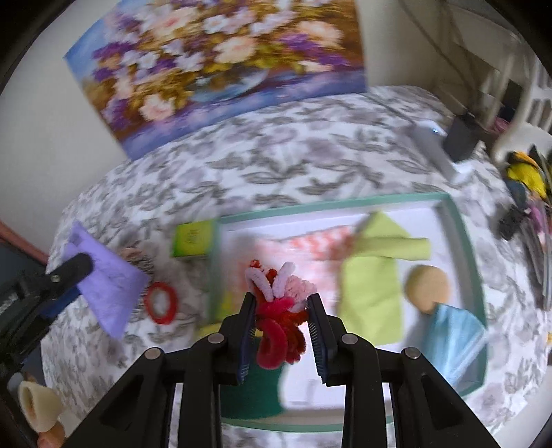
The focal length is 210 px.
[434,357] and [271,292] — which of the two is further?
[434,357]

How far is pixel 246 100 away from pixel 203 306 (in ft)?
1.26

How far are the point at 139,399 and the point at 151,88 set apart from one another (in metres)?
0.49

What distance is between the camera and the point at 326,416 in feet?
0.52

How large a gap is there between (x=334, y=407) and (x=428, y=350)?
10.7 cm

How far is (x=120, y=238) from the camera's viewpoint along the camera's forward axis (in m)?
0.31

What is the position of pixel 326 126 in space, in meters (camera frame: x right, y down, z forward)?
(0.078, -0.195, 0.311)

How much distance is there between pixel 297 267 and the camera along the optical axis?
0.732ft

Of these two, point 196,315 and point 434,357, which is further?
point 196,315

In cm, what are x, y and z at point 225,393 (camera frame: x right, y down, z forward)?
(-4.6, 12.8, 14.2)

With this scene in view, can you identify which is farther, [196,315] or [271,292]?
[196,315]

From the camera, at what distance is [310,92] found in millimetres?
347

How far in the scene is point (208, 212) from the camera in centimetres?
28.8

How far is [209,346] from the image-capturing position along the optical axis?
7.1 cm

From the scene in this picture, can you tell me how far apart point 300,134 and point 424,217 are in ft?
0.75

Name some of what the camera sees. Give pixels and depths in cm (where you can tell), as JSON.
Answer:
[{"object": "round tan sponge", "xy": [428, 286], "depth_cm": 17.2}, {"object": "lime-green cloth", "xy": [376, 276], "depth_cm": 19.9}, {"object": "green box", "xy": [191, 240], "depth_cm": 24.8}, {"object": "red ring", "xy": [160, 303]}]

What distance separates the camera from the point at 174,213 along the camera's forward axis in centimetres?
30.5

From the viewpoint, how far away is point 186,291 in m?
0.25
